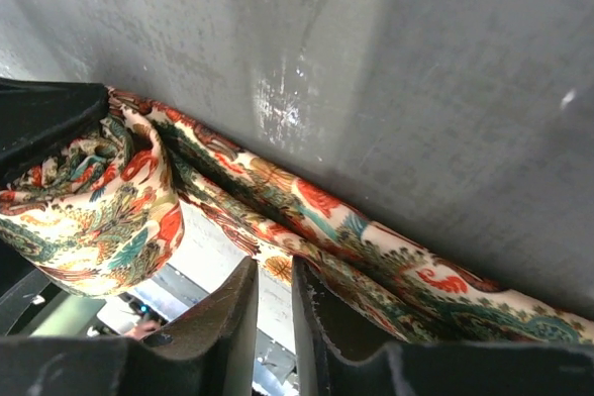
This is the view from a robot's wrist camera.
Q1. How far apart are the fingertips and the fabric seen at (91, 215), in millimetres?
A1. 66

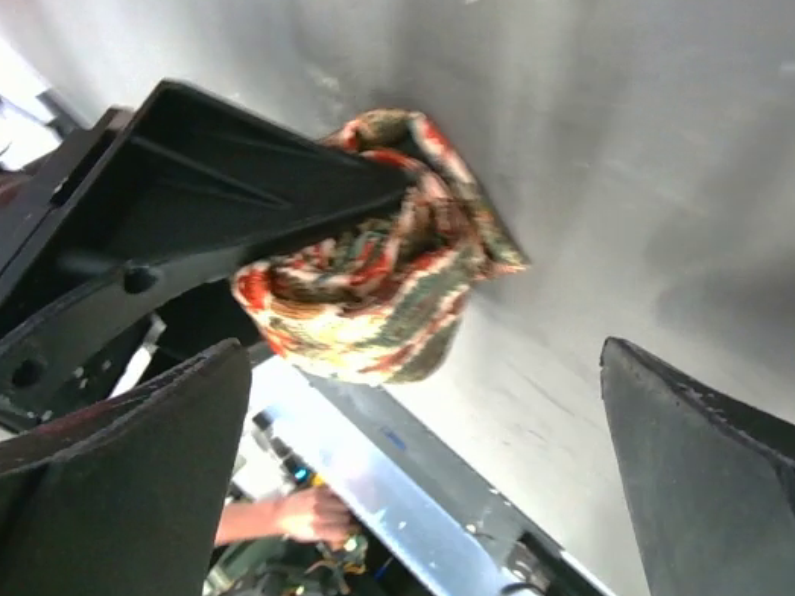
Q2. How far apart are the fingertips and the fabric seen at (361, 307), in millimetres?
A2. 23

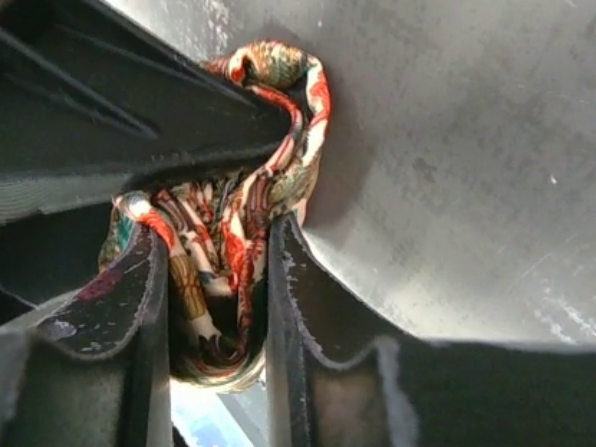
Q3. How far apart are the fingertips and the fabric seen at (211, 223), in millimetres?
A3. 17

